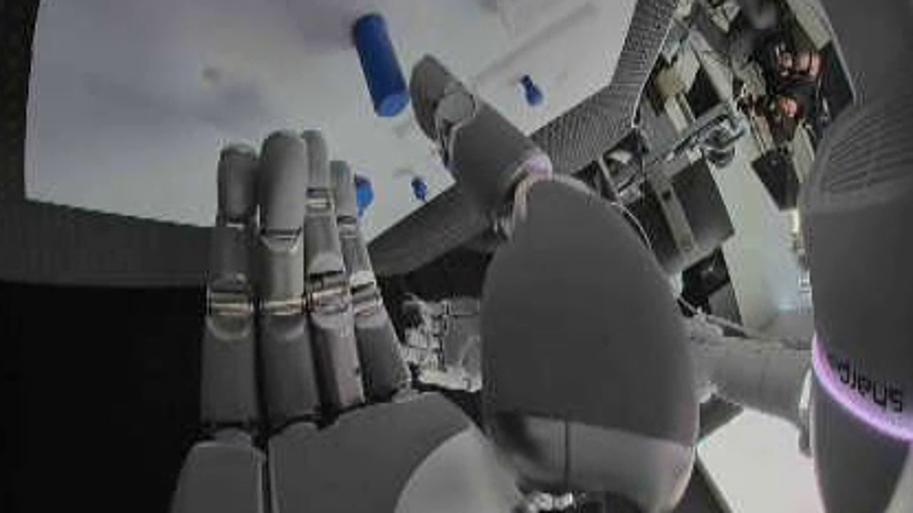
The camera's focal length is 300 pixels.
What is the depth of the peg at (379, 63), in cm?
11.8
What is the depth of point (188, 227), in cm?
20.3
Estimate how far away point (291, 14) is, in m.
0.106
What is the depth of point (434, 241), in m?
0.629
